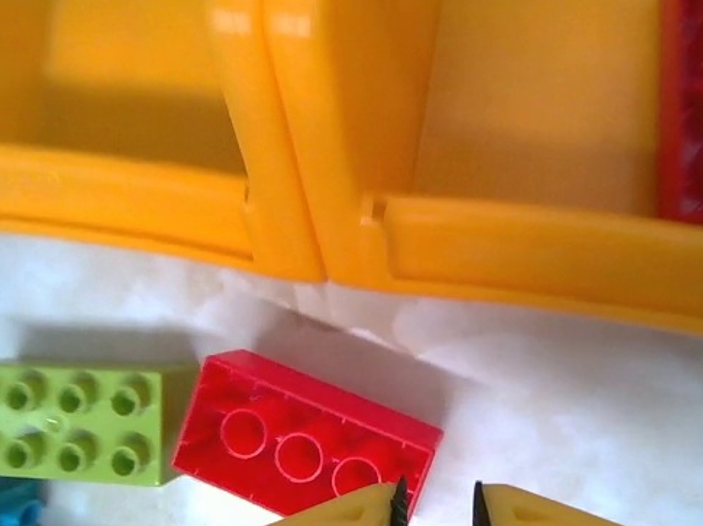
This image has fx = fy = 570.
> To keep the red lego at 283,439 from colliding with the green lego at 51,422, which sideways direction in the image should it not be moved, right or left?
left
> Dragging the mouse pointer from the red lego at 283,439 to the green lego at 51,422 in this image, which way would it move, right or left?
left
